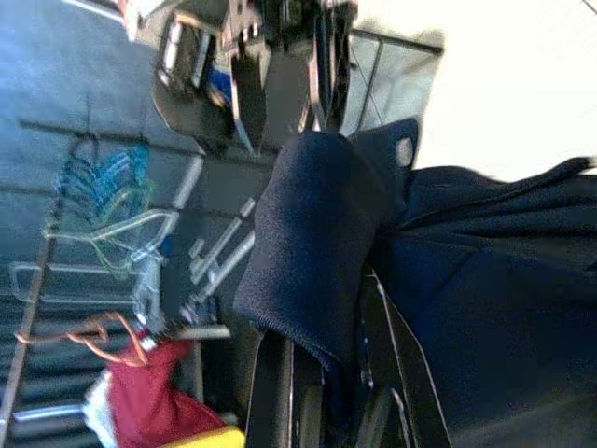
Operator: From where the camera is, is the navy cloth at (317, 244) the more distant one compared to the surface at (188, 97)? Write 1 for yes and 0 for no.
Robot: 0
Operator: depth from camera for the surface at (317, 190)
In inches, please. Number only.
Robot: 3.5
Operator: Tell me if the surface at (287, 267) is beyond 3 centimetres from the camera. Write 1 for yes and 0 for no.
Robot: 1
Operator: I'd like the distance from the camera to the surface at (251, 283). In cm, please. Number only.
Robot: 7.8
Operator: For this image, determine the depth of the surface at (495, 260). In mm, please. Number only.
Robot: 108
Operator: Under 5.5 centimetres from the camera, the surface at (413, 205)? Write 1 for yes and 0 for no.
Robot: 0
